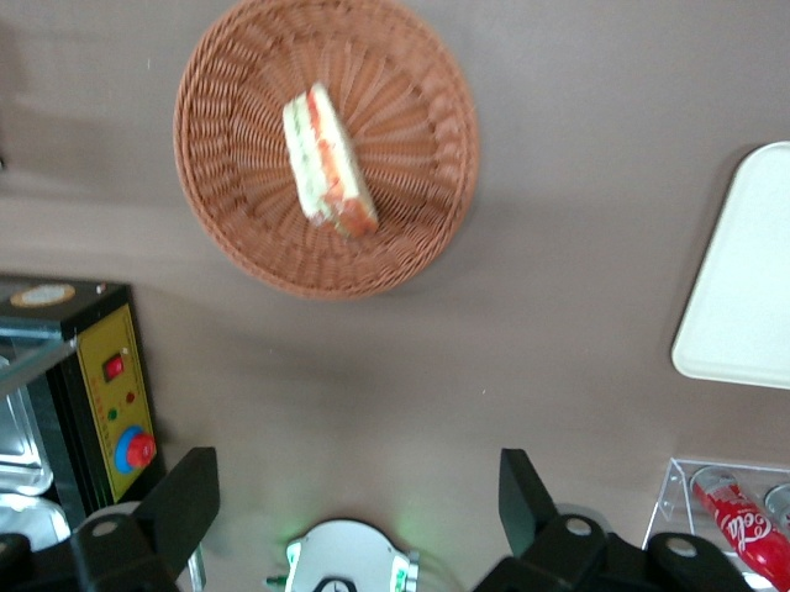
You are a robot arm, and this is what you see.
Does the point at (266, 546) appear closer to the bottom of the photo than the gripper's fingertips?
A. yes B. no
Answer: A.
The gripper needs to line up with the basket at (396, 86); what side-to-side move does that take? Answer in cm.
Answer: 1.3 cm to the right
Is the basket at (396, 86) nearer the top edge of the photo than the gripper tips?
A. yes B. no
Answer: A.
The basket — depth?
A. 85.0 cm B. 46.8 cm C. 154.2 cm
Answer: B.
